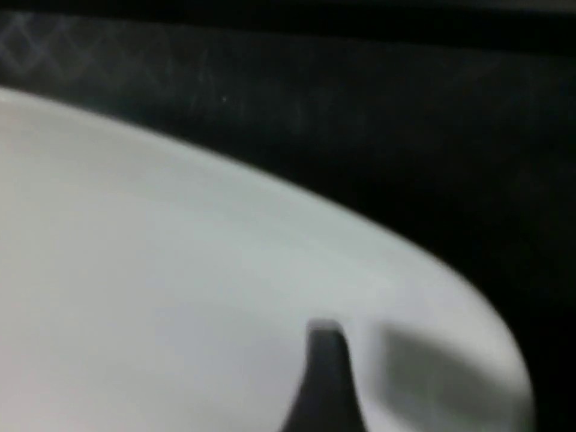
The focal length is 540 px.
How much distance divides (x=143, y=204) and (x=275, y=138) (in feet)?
0.132

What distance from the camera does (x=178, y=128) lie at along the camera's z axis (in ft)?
0.472

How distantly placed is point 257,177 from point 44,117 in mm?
64

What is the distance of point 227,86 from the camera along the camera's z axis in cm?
13.9

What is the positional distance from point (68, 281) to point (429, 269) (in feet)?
0.337

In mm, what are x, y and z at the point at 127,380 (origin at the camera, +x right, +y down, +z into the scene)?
(-47, 48, 156)

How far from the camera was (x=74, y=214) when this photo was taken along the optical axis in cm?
15.3

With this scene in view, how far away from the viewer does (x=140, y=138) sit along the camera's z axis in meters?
0.139

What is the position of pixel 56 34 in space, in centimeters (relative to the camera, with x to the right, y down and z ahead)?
(-6.5, -5.1, 15.1)

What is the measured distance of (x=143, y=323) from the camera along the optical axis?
0.497 ft

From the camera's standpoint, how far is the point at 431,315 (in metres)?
0.124

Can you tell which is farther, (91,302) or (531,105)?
(91,302)

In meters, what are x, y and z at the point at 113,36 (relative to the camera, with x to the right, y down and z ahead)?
(-0.047, -0.048, 0.146)

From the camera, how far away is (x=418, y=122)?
126 millimetres

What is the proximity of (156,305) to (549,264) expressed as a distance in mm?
98

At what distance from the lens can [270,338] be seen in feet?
0.460

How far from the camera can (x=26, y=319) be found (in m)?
0.164

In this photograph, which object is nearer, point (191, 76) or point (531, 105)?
point (531, 105)

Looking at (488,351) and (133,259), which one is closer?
(488,351)
